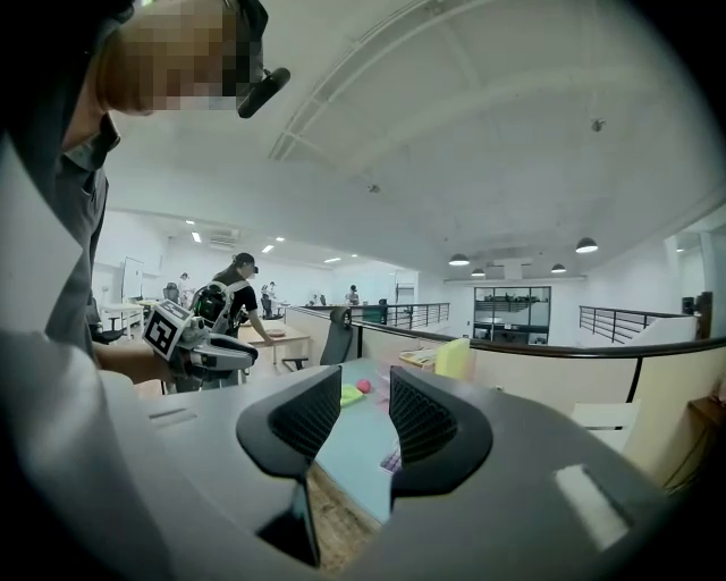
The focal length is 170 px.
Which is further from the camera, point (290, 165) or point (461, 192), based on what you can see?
point (461, 192)

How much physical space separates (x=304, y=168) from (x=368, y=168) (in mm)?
1182

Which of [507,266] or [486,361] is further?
[507,266]

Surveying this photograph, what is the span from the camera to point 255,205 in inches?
89.25

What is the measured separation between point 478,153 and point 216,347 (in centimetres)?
367.5

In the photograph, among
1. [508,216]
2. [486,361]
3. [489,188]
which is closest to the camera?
[486,361]

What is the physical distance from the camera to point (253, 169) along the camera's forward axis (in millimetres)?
2144

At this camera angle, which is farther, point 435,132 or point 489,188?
point 489,188

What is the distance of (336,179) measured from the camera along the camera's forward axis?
311.4cm

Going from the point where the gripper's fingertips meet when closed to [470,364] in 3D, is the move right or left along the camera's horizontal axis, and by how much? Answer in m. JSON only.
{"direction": "right", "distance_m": 0.479}

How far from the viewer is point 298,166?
2.602 m

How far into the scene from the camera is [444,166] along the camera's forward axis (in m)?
2.597

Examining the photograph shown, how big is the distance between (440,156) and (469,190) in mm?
1173

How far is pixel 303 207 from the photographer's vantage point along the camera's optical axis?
9.151 ft

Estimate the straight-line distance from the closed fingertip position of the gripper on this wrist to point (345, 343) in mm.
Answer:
1209

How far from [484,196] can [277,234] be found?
4.312 m

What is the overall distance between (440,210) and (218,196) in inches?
182.11

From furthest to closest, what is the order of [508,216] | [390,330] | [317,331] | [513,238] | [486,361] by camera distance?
1. [513,238]
2. [508,216]
3. [317,331]
4. [390,330]
5. [486,361]

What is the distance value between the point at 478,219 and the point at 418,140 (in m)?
2.974

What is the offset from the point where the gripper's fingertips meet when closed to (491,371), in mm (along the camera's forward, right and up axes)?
(612, 680, -417)

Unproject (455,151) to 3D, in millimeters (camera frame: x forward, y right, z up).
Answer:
(2216, 1509, 2180)

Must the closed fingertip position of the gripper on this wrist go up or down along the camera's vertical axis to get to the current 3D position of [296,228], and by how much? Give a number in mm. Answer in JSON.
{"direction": "up", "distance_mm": 994}

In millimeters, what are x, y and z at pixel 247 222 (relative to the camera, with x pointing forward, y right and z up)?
(2219, -1768, 909)

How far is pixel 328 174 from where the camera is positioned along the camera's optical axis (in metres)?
2.988

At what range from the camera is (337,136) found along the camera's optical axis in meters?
2.130

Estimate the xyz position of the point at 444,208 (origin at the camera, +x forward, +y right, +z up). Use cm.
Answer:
(384.1, 198.9, 186.5)

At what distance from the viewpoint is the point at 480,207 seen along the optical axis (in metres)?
3.494
